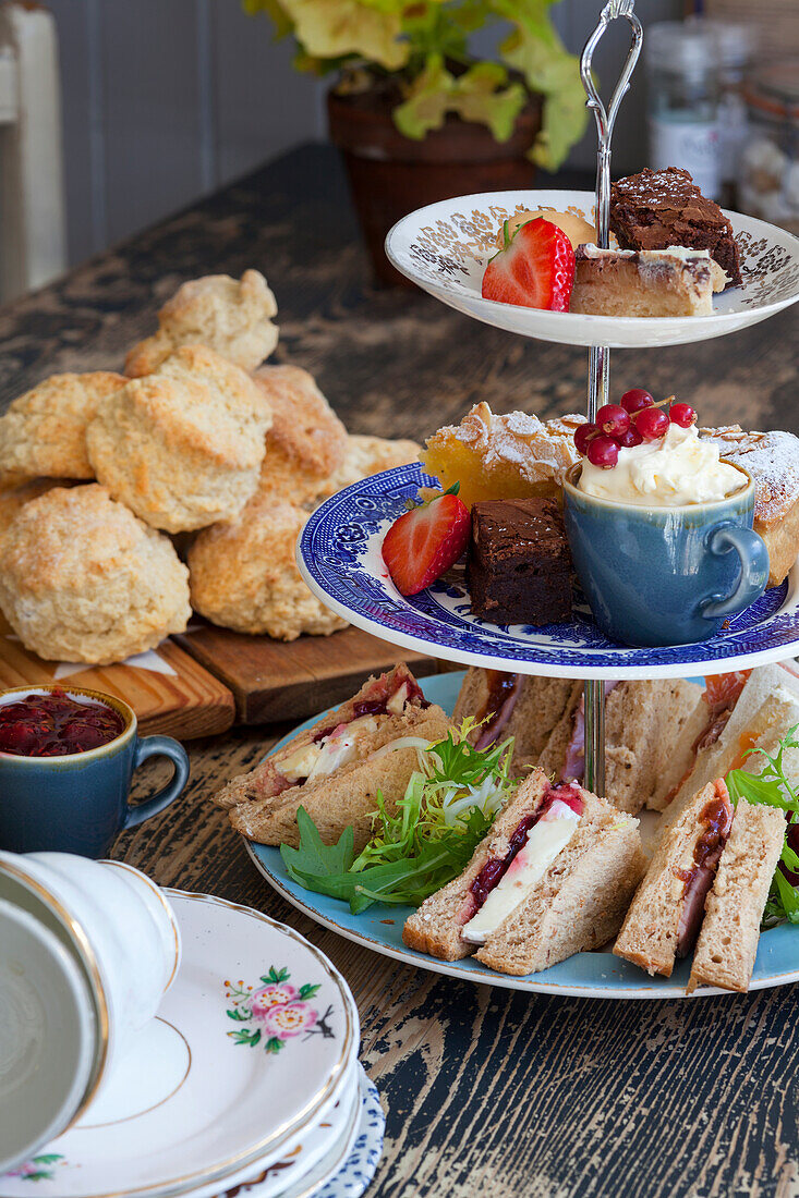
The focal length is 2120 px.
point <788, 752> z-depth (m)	0.75
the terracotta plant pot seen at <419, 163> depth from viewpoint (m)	1.33
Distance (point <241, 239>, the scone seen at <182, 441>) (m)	0.70
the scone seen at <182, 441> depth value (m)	0.88
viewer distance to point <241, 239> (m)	1.55
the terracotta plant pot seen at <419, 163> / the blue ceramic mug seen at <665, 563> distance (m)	0.69
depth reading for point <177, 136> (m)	1.95
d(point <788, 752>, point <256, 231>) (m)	0.91
